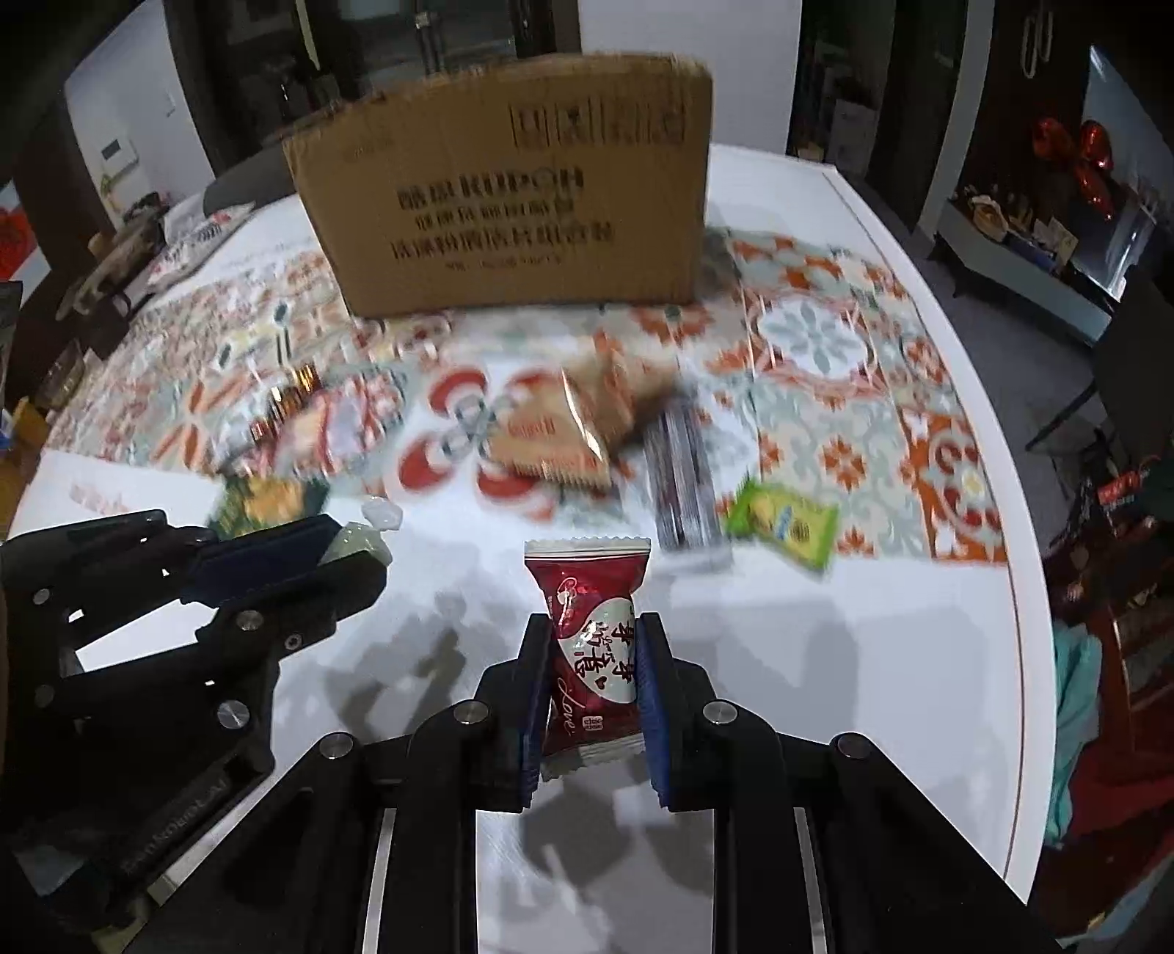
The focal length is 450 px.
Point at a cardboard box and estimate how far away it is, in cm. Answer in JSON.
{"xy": [552, 177], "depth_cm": 18.6}
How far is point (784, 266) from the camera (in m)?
0.293
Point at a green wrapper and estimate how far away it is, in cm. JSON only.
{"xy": [776, 514], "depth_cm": 17.8}
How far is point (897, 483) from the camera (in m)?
0.197
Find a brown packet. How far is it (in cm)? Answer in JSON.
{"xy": [564, 435], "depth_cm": 18.1}
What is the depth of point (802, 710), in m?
0.152
